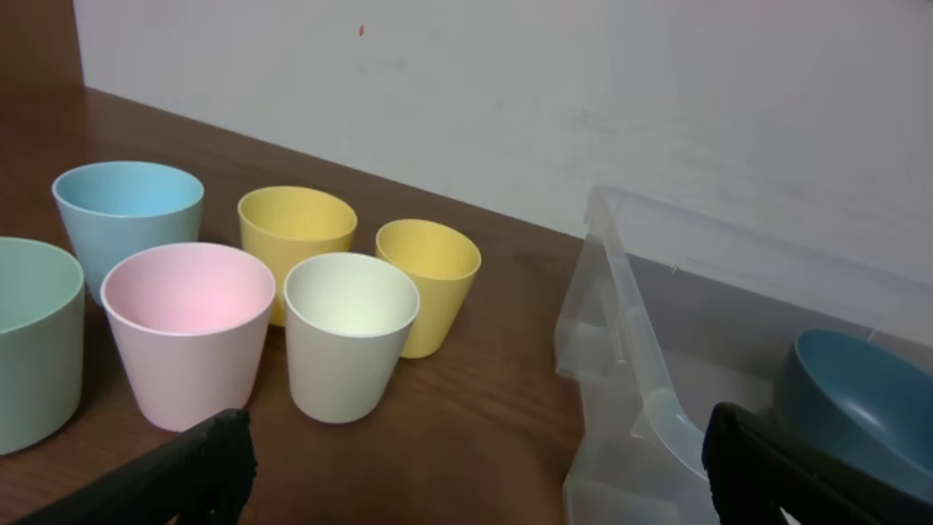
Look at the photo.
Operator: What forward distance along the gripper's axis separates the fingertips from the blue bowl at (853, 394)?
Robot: 21.6 centimeters.
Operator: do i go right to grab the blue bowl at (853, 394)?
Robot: yes
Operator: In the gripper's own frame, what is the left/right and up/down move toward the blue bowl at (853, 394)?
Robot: Right 30.3 centimeters, then down 18.3 centimeters.
